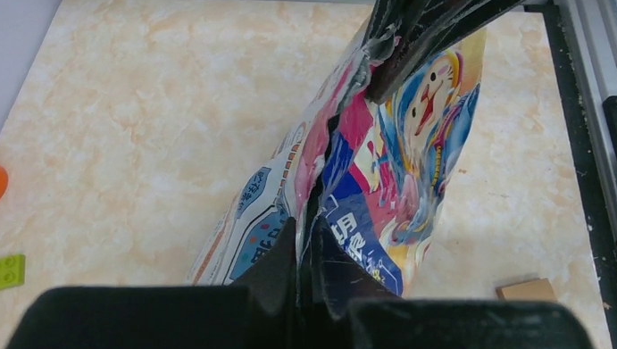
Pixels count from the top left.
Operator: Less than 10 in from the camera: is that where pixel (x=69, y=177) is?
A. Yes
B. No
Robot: B
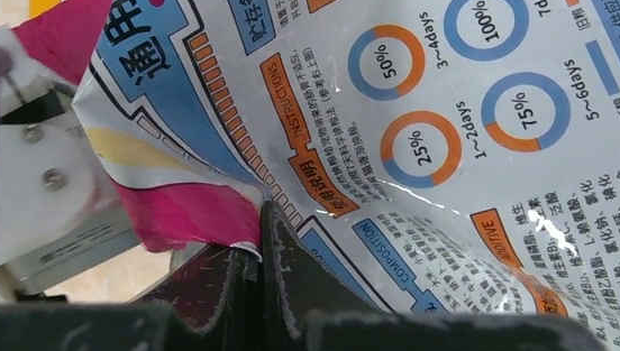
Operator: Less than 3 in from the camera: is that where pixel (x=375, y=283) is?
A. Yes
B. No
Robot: B
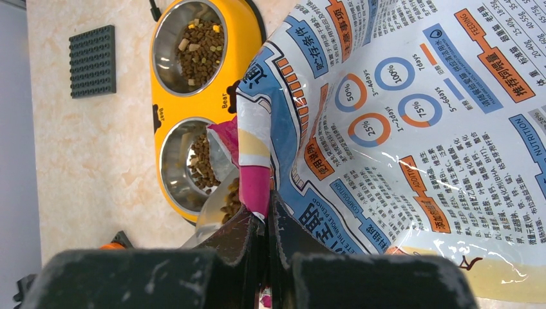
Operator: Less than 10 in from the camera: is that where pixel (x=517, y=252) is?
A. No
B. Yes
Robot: B
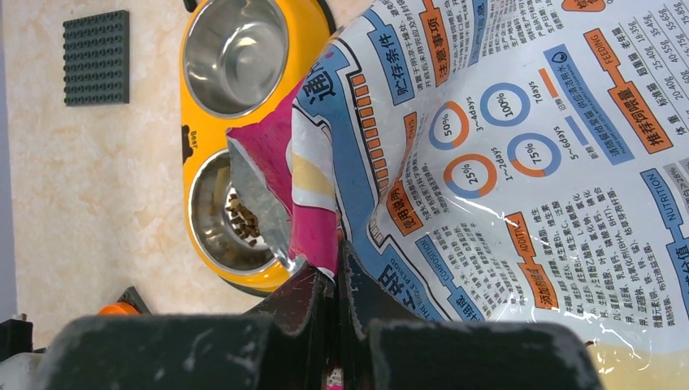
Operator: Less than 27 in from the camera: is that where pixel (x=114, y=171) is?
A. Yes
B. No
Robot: A
